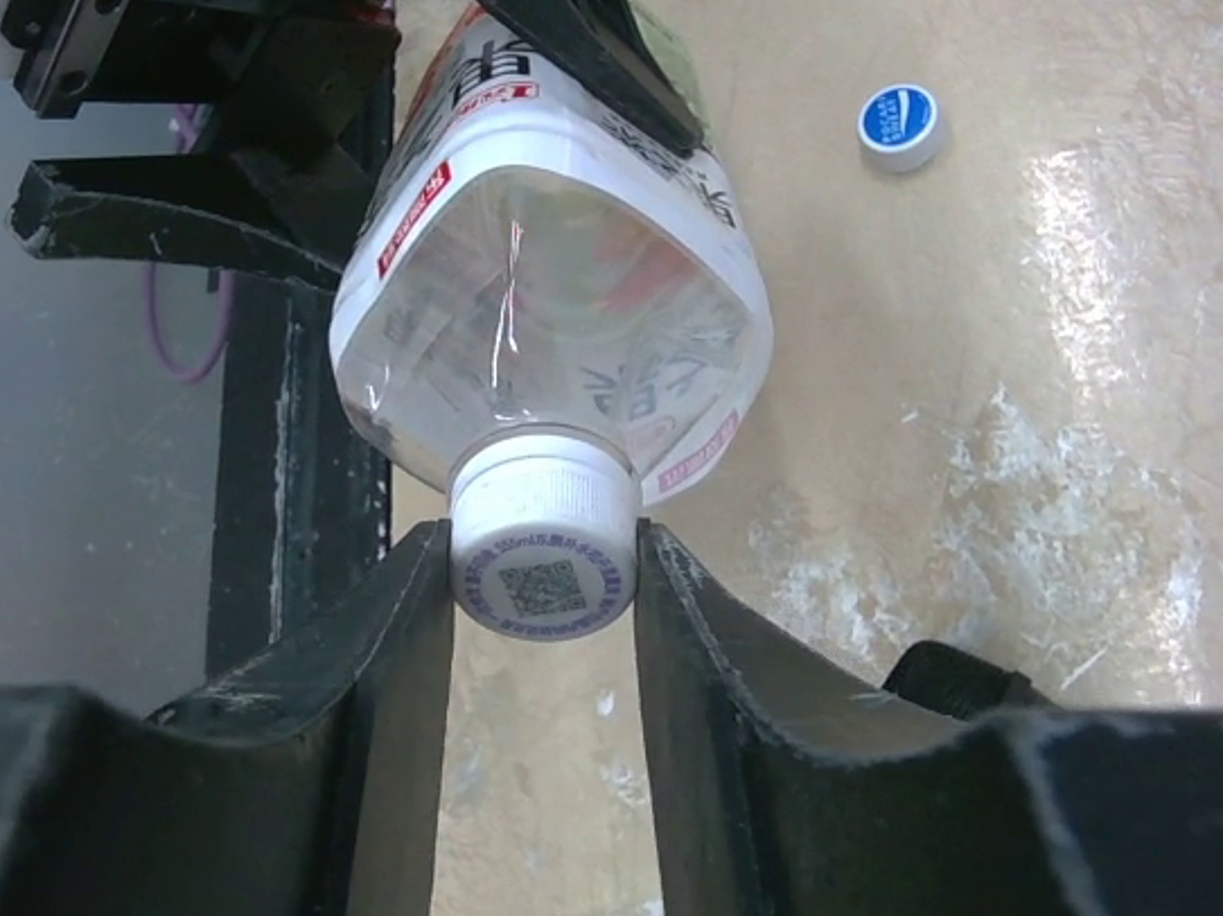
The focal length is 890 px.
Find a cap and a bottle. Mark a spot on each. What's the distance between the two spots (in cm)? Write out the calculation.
Cap: pixel (544, 501), depth ≈ 13.0 cm
Bottle: pixel (553, 326), depth ≈ 15.1 cm
Difference in the image plane ≈ 2.8 cm
Depth difference = 15.1 − 13.0 = 2.1 cm
Straight-line distance = √(difference in the image plane² + depth difference²) = √(2.8² + 2.1²) = 3.5 cm
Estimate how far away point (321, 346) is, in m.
0.468
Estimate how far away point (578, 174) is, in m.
0.149
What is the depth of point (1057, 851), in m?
0.031
